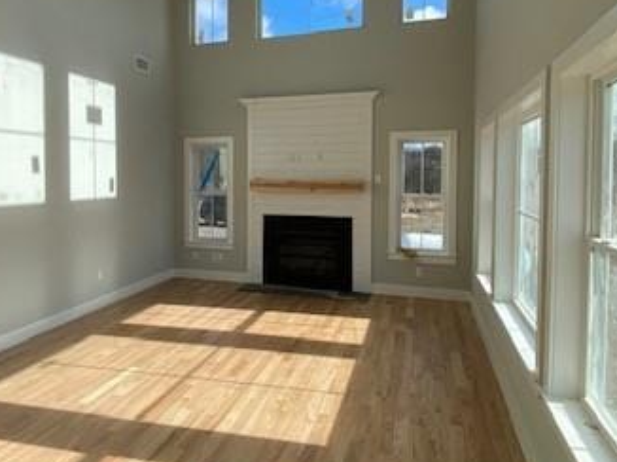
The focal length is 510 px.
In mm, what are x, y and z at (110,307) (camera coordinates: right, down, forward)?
(-2234, 841, 5620)

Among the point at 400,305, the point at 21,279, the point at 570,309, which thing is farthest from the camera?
the point at 400,305

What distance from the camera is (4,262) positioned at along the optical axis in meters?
4.21

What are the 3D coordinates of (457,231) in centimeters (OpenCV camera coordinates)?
(173, -2, 646)

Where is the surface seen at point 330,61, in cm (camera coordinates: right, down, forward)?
(25, -223, 661)

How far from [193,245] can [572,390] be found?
5.49m

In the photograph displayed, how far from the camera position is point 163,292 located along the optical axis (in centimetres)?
637

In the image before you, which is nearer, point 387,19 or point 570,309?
point 570,309

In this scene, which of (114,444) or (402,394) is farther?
(402,394)

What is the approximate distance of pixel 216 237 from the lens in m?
7.25

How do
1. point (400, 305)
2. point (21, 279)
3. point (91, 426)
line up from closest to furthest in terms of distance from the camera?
point (91, 426) < point (21, 279) < point (400, 305)

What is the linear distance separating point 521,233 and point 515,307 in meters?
0.61

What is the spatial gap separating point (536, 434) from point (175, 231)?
5.46 meters

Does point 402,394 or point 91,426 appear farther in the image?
point 402,394

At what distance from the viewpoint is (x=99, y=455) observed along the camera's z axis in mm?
2772

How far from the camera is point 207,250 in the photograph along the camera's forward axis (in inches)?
284

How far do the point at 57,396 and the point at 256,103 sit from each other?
450 centimetres

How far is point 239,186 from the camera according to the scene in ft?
23.2

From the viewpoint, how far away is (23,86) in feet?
13.9

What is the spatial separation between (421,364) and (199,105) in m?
4.59

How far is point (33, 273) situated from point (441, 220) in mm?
4636

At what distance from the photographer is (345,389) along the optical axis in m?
3.78

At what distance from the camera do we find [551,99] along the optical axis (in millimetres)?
2423
